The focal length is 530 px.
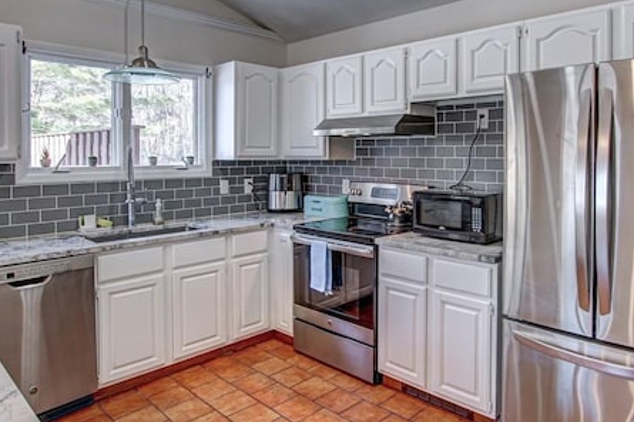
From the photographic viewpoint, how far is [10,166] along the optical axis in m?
3.20

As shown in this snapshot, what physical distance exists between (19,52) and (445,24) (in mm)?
2533

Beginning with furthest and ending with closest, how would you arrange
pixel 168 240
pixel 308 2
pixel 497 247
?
pixel 308 2 → pixel 168 240 → pixel 497 247

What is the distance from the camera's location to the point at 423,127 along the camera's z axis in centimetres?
344

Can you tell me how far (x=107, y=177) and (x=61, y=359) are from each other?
50.0 inches

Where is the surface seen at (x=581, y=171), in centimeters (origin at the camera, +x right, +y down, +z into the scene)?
(101, -15, 197)

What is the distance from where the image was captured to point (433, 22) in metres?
3.58

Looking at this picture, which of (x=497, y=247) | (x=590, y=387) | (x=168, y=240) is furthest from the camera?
(x=168, y=240)

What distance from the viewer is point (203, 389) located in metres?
3.24

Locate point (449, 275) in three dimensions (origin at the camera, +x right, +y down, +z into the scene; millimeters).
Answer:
(709, 347, 2787)

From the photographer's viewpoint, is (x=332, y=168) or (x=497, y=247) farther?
(x=332, y=168)

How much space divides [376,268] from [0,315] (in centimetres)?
199

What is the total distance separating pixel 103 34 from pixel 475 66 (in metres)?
2.40

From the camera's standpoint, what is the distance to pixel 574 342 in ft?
6.63

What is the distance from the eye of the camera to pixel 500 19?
3.22m

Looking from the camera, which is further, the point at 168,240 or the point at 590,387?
the point at 168,240

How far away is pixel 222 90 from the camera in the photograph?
408 cm

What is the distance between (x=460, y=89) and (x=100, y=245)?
7.31 ft

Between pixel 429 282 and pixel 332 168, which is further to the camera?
pixel 332 168

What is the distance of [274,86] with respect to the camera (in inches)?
166

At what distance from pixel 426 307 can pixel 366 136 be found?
1.33m

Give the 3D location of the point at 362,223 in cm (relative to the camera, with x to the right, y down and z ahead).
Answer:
(33, 9, 381)

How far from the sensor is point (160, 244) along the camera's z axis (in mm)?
3285
